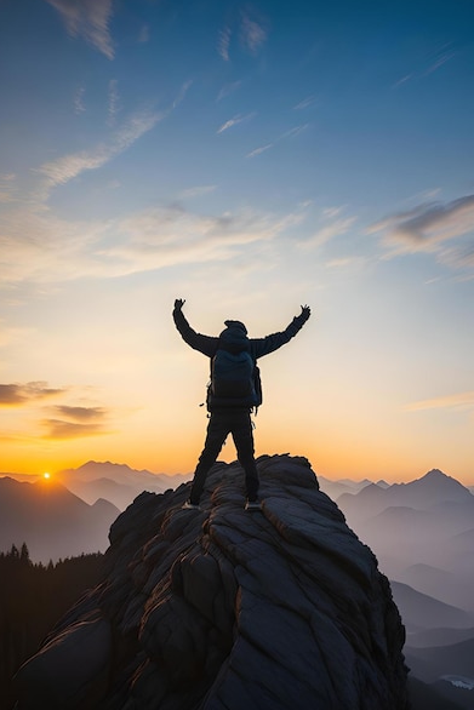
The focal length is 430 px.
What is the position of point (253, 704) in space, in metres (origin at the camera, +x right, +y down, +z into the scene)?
(0.27, 5.48, 6.54)

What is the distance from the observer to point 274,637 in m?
7.61

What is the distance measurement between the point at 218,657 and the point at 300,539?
295 centimetres

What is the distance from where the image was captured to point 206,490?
51.7 ft

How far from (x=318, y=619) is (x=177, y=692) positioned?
9.77 feet

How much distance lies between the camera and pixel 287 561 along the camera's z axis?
9.51 metres

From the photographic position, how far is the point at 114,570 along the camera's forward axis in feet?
52.6

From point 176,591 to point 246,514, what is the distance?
2593mm

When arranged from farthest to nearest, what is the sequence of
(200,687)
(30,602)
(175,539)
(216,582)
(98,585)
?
(30,602)
(98,585)
(175,539)
(216,582)
(200,687)

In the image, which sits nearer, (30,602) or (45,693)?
(45,693)

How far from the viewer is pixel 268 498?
12057 millimetres

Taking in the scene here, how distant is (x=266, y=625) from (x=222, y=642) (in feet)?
3.47

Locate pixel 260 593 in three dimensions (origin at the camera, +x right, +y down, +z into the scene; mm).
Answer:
(469, 4855, 8539)

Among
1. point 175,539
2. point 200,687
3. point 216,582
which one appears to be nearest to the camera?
point 200,687

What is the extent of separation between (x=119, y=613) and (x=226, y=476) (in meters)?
5.85

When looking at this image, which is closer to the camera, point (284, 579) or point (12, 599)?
point (284, 579)

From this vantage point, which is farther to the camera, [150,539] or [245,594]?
[150,539]

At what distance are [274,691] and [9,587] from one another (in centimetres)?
9186

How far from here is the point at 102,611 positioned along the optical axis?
13.0 metres

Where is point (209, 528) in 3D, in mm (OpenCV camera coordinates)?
(-716, 4523, 10922)

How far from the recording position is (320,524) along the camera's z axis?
1085 centimetres

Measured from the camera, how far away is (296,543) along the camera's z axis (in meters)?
9.79

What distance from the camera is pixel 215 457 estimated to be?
12.5 meters
